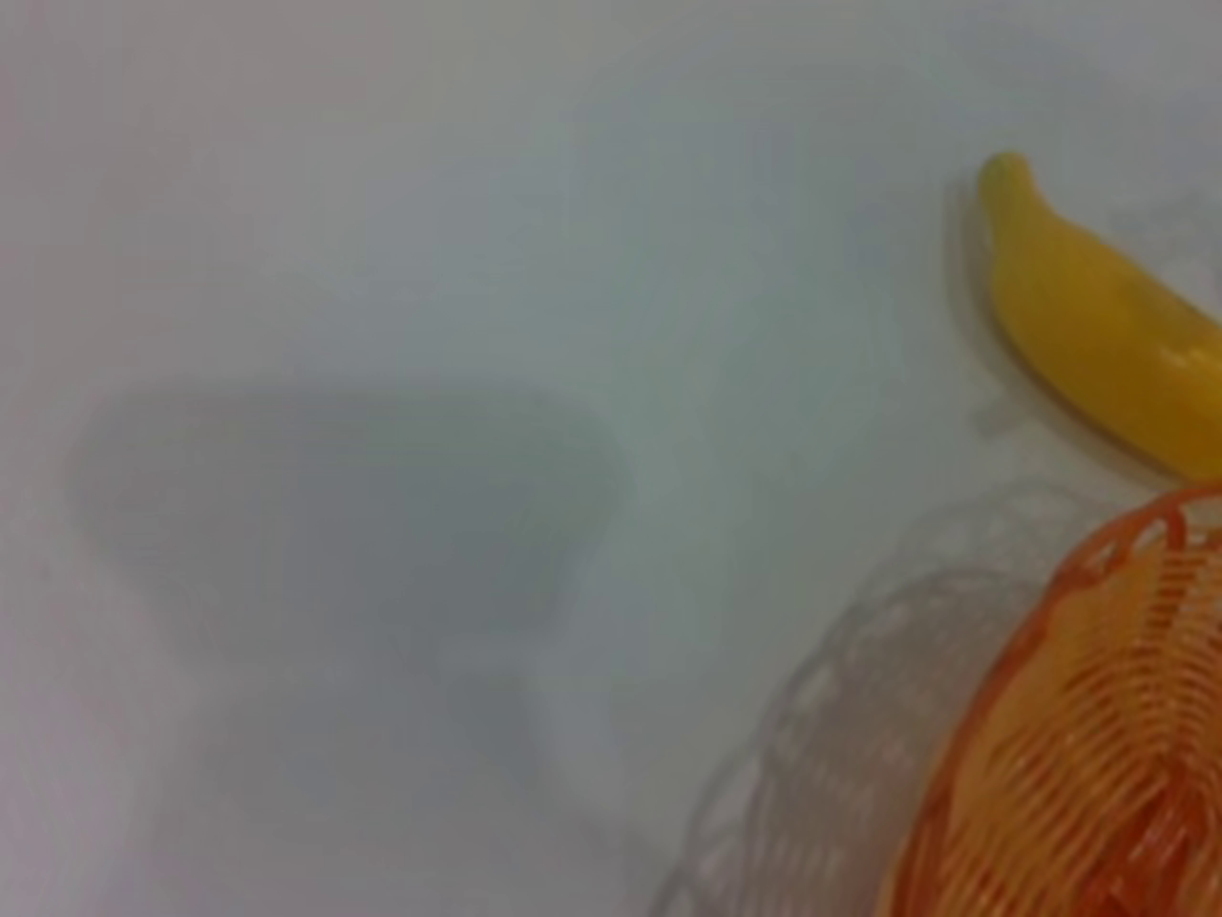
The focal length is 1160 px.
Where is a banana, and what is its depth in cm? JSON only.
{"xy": [1096, 325], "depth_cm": 30.9}
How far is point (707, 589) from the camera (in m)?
0.259
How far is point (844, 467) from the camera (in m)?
0.289
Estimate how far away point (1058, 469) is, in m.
0.314
